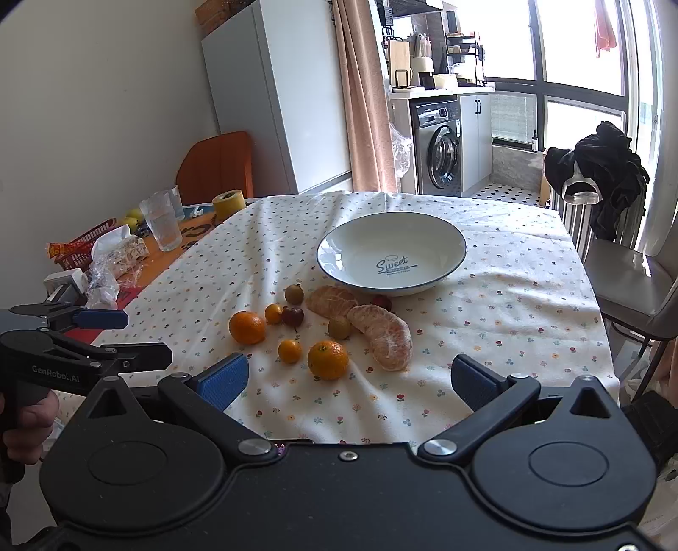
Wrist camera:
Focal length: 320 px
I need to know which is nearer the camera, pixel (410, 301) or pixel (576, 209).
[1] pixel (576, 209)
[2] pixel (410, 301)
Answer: 2
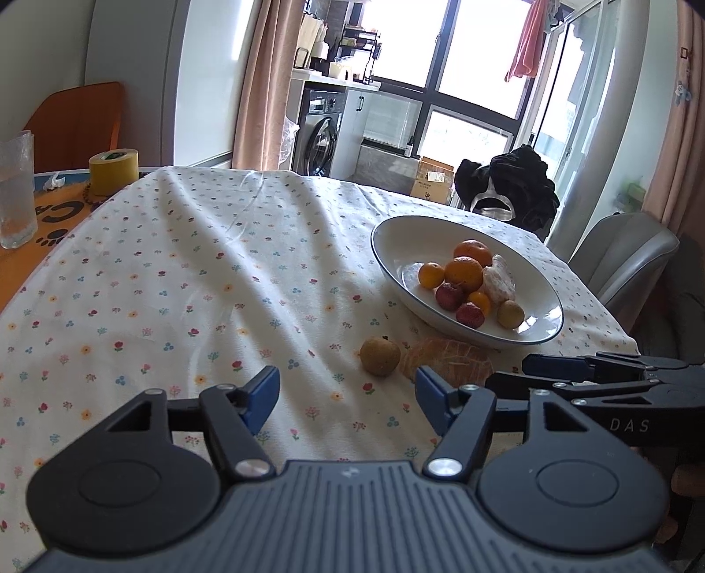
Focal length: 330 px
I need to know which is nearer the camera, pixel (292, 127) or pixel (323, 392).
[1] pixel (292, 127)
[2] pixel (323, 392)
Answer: 2
